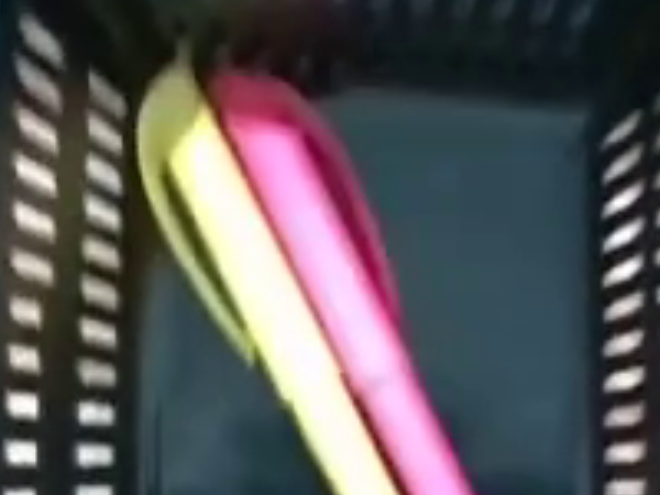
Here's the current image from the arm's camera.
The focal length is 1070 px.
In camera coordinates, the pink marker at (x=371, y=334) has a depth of 198mm.
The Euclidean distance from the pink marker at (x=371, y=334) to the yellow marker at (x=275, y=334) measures 17mm.
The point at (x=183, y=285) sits 211mm from the camera.
